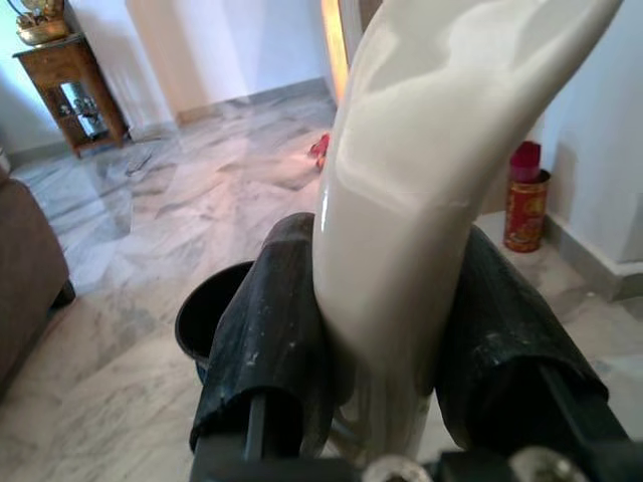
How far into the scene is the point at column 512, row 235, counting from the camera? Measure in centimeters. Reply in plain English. The camera is separated from the point at column 512, row 235 by 115.2cm.
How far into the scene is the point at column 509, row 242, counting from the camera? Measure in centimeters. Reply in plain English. The camera is separated from the point at column 509, row 242 by 117.7cm.
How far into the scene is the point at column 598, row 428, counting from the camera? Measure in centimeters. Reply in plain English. The camera is separated from the point at column 598, row 428 by 7.6cm.
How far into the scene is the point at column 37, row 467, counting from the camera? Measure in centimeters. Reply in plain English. The camera is separated from the point at column 37, row 467 by 95.1cm.
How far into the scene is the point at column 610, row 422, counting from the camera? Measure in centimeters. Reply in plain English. The camera is separated from the point at column 610, row 422 by 7.9cm.
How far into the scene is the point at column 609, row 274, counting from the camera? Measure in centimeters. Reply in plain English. The camera is separated from the point at column 609, row 274 by 95.6cm.
